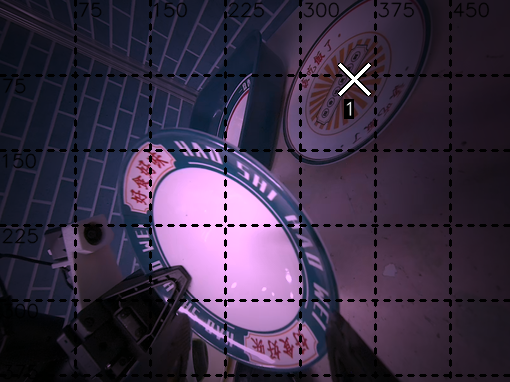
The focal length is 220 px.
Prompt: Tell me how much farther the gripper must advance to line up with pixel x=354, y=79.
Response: About 8.6 inches along the axis.

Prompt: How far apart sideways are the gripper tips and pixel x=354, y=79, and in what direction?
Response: 4.7 inches right.

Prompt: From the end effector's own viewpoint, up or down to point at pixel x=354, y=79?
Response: Direction: up.

